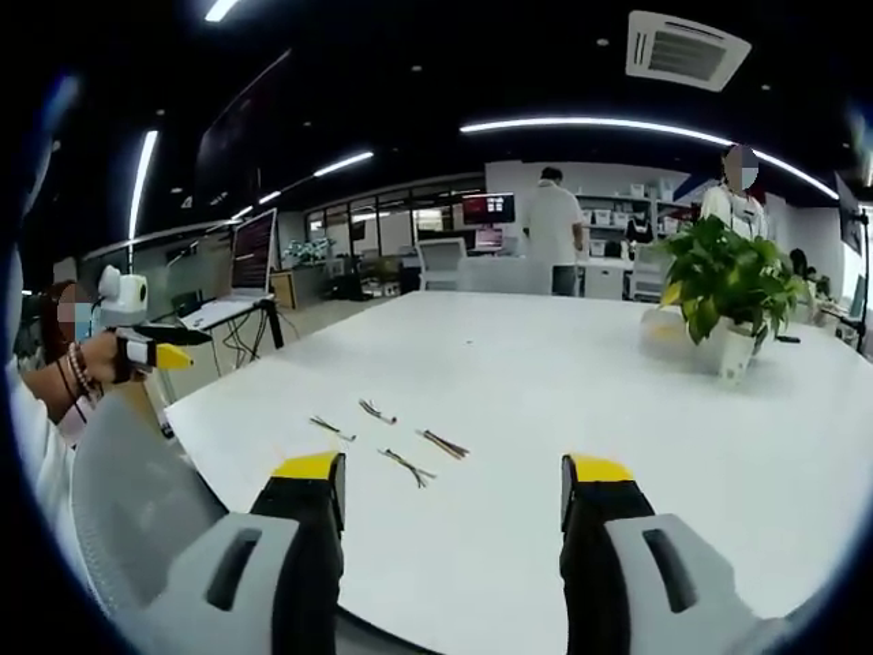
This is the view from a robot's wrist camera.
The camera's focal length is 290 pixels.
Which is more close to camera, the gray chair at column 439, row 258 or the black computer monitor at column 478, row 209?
The gray chair, by the look of it.
